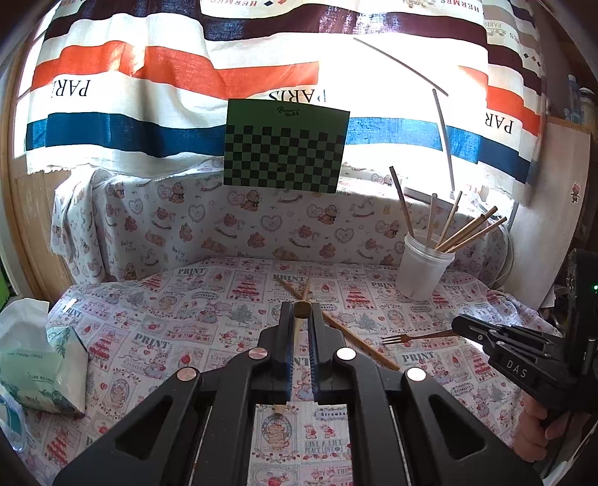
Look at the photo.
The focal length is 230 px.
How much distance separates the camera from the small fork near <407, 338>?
Approx. 11.1 in.
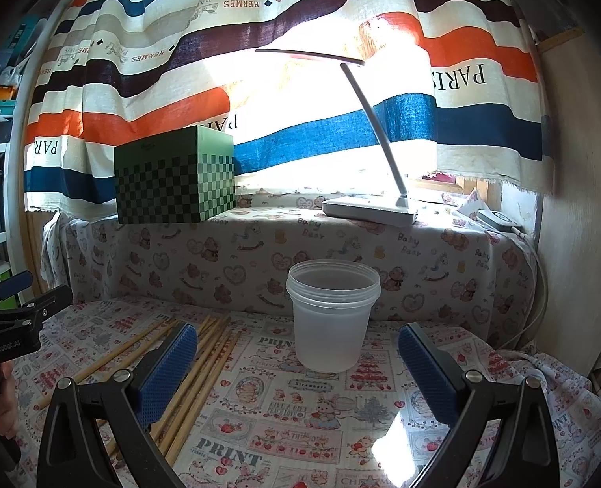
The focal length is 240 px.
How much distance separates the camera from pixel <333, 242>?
Approx. 12.3 in.
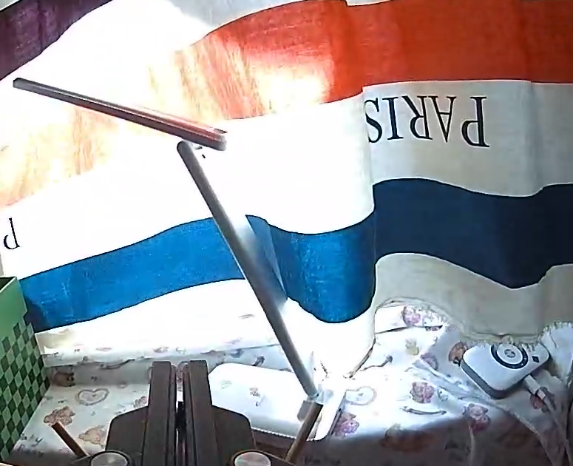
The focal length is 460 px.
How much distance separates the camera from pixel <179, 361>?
Approx. 17.3 in.
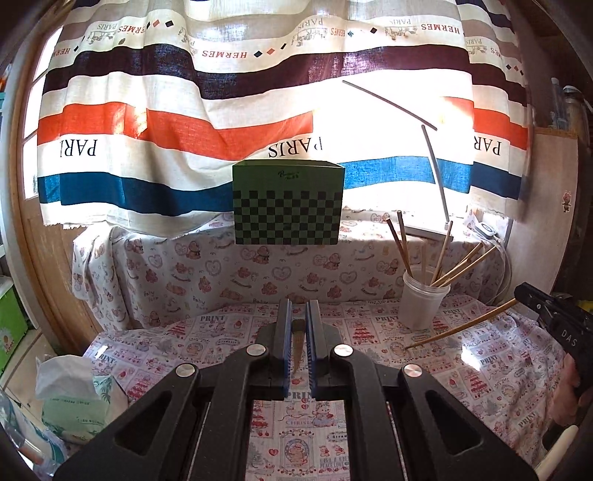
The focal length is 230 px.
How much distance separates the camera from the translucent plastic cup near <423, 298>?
Approx. 13.8 in.
